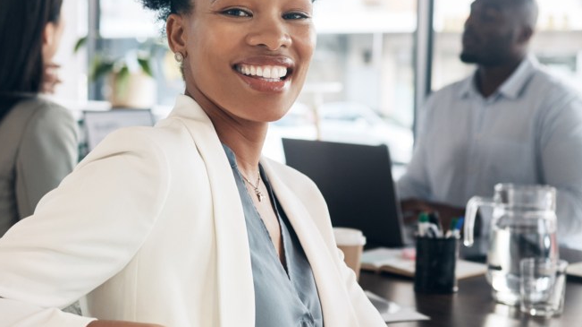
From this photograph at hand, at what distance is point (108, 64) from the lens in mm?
5649

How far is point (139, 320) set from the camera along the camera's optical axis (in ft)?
3.30

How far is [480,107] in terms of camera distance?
3.31 meters

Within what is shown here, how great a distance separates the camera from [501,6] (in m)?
3.24

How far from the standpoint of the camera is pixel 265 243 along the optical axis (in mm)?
1190

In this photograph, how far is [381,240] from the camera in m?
2.33

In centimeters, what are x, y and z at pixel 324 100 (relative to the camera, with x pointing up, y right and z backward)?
(37, 19, -559)

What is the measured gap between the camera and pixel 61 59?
7.06 m

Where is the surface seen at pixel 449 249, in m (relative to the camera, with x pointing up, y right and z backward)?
(-0.17, 0.31, -1.91)

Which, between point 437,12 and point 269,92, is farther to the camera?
point 437,12

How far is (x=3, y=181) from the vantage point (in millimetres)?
1883

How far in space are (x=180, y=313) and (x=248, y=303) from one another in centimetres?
8

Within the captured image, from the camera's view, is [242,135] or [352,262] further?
[352,262]

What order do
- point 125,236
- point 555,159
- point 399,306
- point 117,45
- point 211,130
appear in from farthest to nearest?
point 117,45, point 555,159, point 399,306, point 211,130, point 125,236

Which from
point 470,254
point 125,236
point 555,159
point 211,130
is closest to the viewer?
point 125,236

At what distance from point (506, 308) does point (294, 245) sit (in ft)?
2.22

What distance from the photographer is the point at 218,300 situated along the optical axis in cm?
104

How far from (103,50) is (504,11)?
13.5ft

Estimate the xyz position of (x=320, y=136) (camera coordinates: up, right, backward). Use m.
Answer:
(0.15, 0.17, -5.51)

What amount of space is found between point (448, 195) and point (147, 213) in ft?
7.91

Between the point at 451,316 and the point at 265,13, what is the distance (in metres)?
0.78

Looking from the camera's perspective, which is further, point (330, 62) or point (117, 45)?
point (117, 45)

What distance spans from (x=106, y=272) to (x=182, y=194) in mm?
125
